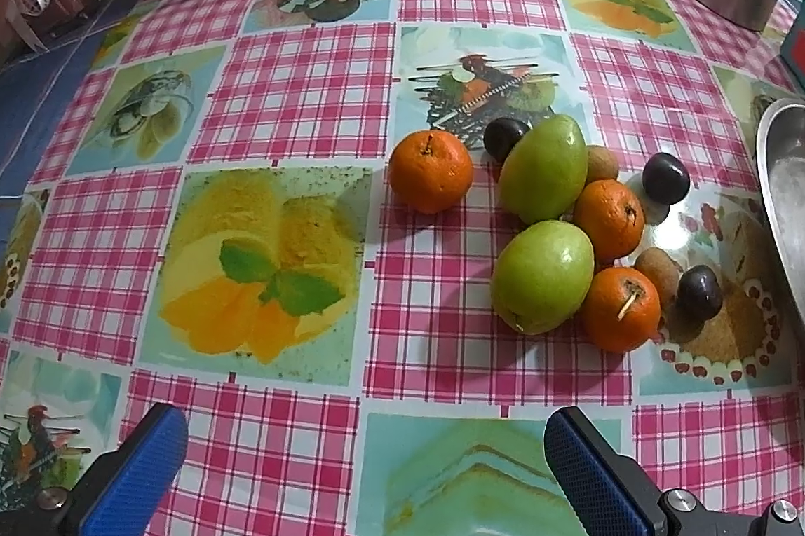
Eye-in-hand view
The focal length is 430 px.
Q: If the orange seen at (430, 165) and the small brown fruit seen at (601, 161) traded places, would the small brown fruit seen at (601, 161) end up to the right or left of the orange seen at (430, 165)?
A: left
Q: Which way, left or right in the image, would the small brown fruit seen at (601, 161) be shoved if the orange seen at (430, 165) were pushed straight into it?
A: right
